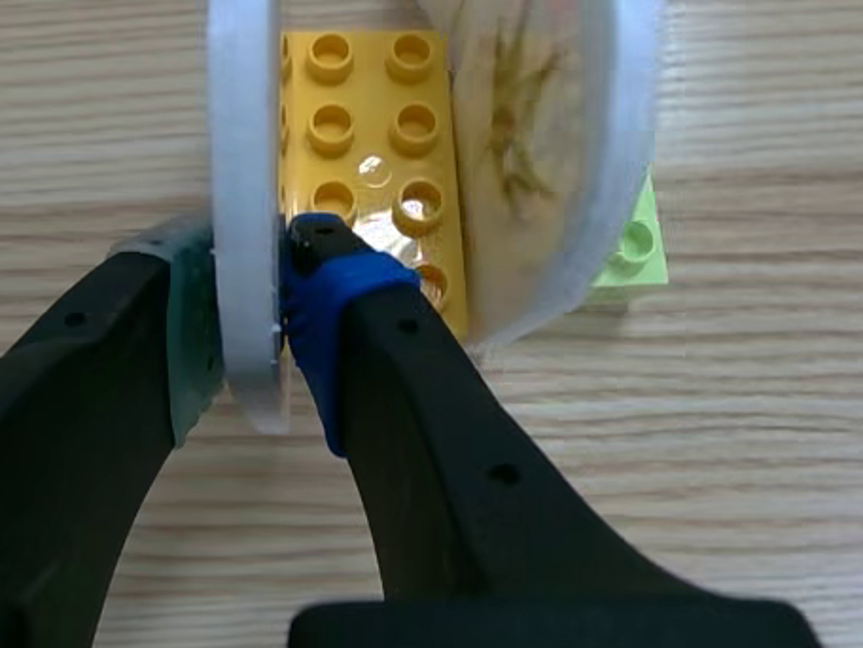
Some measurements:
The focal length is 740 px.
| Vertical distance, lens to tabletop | 6.2 inches. |
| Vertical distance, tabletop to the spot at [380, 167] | 1.1 inches. |
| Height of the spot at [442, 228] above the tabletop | 1.1 inches. |
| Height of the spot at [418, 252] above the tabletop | 1.0 inches. |
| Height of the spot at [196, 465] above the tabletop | 0.0 inches. |
